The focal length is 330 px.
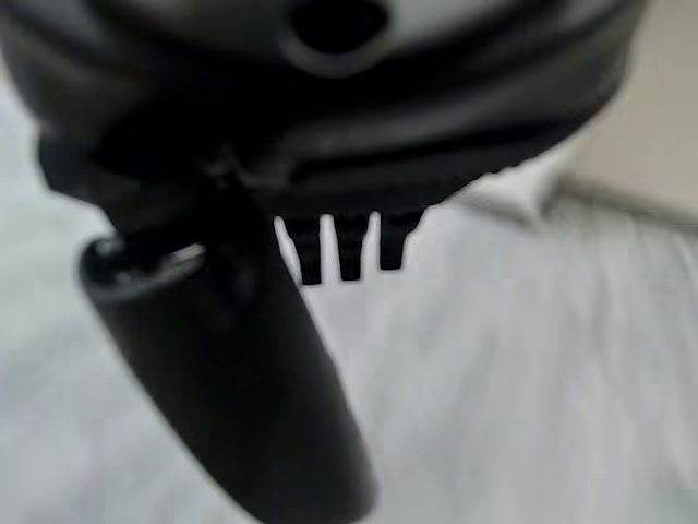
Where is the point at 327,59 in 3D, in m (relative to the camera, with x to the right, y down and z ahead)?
(-0.003, -0.031, 0.048)

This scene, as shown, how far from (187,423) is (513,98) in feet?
0.268

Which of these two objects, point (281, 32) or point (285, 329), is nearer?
point (281, 32)

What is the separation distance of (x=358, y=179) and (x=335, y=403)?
5.3 centimetres

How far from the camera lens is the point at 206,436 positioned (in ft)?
0.217

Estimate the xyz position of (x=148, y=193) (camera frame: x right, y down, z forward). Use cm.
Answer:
(-3.3, -1.3, 5.5)

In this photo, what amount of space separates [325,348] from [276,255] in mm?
27

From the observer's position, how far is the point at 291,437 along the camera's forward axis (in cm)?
7.2

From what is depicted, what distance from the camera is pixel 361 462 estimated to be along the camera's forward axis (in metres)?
0.095

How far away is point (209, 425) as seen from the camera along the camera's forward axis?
6.5cm

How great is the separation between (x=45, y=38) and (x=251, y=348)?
0.055 meters

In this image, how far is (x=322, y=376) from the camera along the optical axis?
0.076 meters

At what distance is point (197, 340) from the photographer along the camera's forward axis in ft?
0.191

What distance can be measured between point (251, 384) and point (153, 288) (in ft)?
0.084

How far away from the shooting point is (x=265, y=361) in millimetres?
65

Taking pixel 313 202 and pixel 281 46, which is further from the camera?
pixel 313 202

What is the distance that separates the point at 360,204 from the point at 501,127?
0.029 metres

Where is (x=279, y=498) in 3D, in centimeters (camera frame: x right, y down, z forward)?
(-1.6, 5.2, 7.6)

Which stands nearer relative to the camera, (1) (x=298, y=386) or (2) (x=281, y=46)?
(2) (x=281, y=46)

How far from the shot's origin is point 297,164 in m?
0.058

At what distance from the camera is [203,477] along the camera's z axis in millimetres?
580
